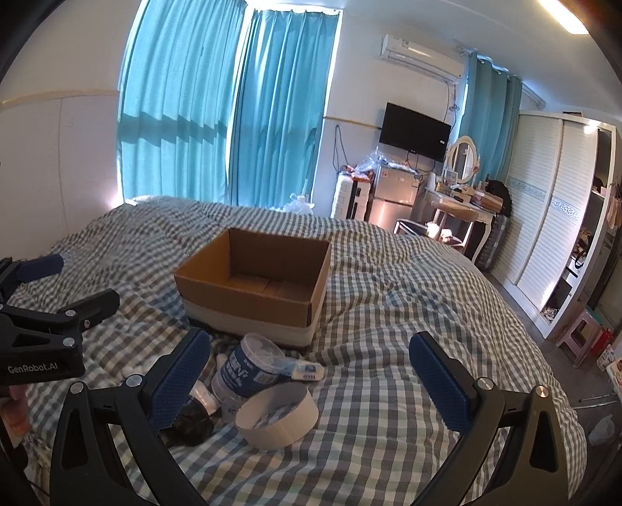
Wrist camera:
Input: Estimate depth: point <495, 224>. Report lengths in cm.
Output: The depth is 198.8 centimeters.
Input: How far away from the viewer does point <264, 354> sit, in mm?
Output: About 262 millimeters from the camera.
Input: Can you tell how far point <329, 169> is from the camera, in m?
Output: That's 2.313 meters.
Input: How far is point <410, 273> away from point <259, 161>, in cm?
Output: They're about 222.8 centimeters apart.
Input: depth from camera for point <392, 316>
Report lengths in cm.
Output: Roughly 41.1 centimeters.
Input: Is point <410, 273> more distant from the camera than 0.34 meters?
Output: yes
